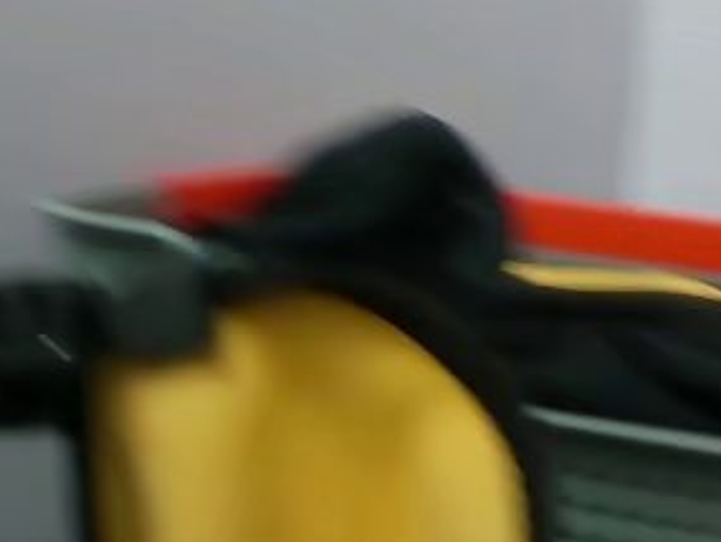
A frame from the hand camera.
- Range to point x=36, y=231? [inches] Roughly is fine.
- 28 in.
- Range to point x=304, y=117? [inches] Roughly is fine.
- 29 in.
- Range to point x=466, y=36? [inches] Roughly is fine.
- 30 in.
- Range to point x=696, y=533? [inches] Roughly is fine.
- 18 in.
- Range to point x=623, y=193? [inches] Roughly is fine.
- 32 in.
